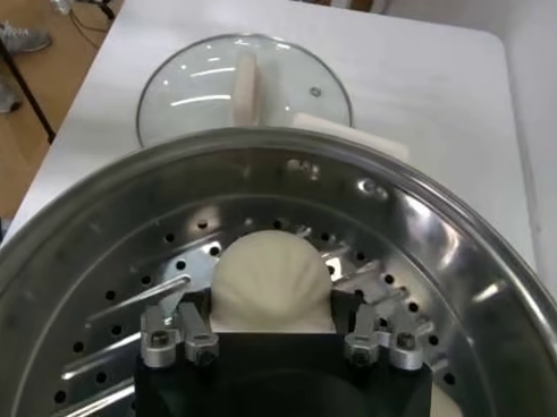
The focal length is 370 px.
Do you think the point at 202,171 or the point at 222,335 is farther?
the point at 202,171

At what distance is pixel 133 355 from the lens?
23.0cm

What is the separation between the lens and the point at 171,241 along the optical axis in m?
0.258

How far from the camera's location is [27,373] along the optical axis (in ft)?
0.673

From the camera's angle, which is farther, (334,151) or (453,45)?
(453,45)

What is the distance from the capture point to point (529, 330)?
0.194 m

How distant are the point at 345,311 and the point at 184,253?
120 millimetres

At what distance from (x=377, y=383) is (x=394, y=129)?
1.381ft

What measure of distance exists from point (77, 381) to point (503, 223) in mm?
469

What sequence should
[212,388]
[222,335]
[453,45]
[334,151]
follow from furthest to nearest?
[453,45]
[334,151]
[222,335]
[212,388]

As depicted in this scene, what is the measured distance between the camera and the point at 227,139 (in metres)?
0.223

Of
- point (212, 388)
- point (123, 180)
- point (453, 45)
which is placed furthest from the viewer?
point (453, 45)

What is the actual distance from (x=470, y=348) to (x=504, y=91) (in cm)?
46.6

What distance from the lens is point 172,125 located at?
480mm

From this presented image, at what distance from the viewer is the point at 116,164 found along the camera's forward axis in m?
0.201

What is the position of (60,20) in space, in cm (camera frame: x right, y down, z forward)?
(-98.8, -85.1, 160.7)

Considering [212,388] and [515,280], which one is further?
[515,280]

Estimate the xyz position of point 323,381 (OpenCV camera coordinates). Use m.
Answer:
(0.016, 0.063, 0.136)

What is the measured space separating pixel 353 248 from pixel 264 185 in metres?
0.077

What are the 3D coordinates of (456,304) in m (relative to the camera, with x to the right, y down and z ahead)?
(0.109, 0.059, 0.236)

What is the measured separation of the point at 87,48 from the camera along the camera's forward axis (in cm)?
154.5

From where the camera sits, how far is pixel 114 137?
0.467 meters

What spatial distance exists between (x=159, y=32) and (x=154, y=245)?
0.429 meters
